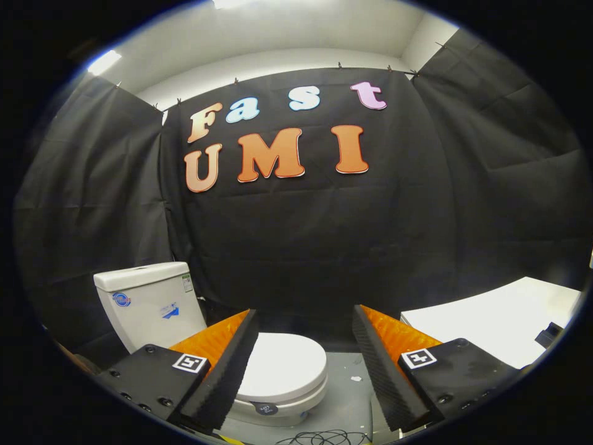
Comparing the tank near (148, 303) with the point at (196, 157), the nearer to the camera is the tank near (148, 303).
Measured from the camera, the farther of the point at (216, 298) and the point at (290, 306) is the point at (216, 298).
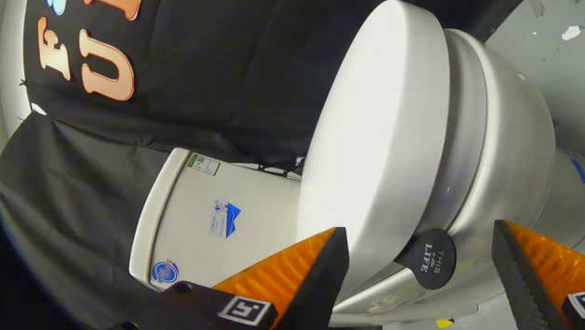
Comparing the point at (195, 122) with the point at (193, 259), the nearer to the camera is the point at (193, 259).
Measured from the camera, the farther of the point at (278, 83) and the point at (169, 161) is the point at (278, 83).
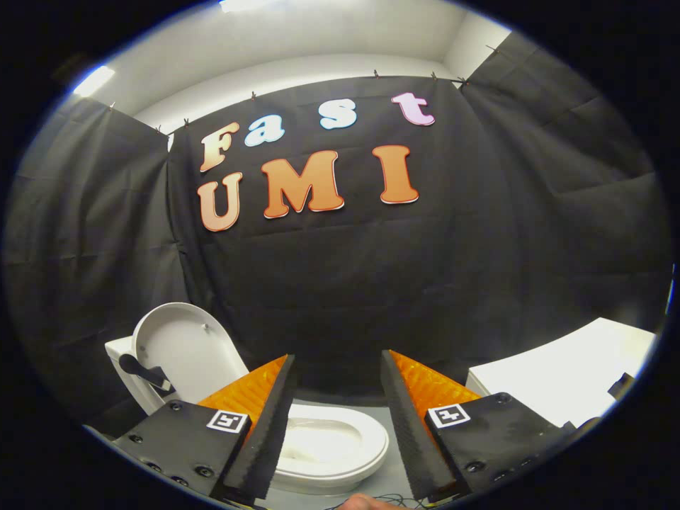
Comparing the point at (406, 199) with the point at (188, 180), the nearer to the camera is the point at (406, 199).
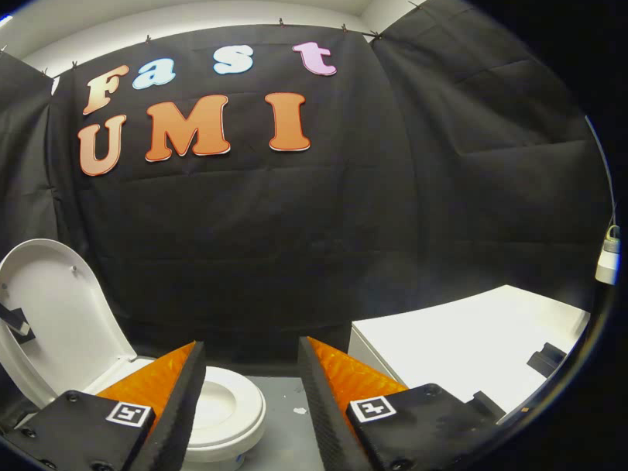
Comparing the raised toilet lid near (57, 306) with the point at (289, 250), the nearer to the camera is the raised toilet lid near (57, 306).
